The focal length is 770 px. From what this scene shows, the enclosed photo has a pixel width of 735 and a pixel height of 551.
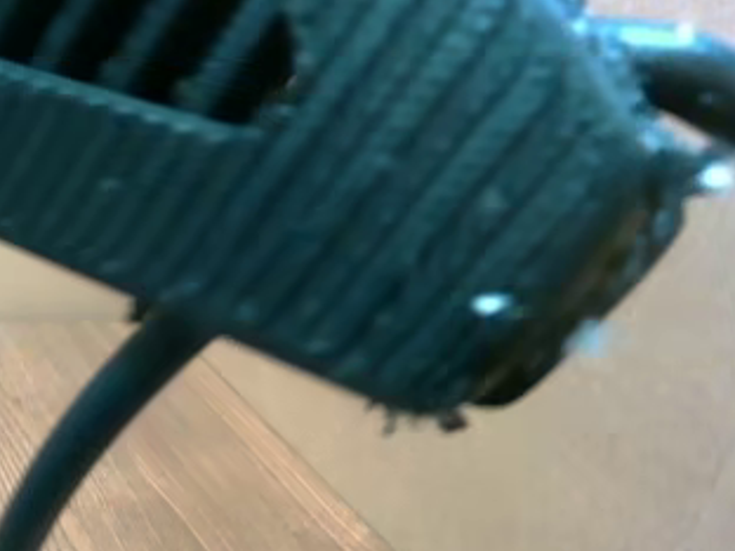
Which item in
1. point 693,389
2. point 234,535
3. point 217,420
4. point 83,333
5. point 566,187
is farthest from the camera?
point 83,333

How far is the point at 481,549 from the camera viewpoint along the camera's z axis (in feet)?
2.024

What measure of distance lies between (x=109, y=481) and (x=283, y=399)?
0.234m

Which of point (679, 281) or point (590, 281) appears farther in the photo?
point (679, 281)

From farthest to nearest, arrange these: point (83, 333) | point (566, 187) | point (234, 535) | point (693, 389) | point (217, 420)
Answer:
point (83, 333)
point (217, 420)
point (234, 535)
point (693, 389)
point (566, 187)

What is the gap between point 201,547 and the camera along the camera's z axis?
0.618m

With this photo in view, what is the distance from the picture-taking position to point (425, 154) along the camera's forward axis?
0.033 m

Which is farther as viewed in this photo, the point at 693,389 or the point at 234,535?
the point at 234,535

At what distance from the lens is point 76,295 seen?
1.008m

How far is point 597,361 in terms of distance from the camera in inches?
21.74

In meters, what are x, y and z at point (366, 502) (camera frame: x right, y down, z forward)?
(-0.002, 0.218, 0.728)

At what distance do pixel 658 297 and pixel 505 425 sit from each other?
154 mm

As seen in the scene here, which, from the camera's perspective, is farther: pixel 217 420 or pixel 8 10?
pixel 217 420

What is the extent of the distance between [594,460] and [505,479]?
0.082m

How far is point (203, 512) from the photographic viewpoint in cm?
66.7

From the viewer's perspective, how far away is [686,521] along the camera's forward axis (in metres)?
0.494

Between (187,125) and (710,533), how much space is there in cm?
52.0

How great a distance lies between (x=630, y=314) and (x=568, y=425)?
9.1 centimetres

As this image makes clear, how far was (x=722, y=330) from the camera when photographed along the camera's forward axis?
19.16 inches

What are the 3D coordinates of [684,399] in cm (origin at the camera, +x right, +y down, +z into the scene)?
(19.3, 7.7, 50.1)

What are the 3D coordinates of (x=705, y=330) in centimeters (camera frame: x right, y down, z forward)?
(20.1, 3.5, 49.4)

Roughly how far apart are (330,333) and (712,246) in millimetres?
506

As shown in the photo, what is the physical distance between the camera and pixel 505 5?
0.032 metres
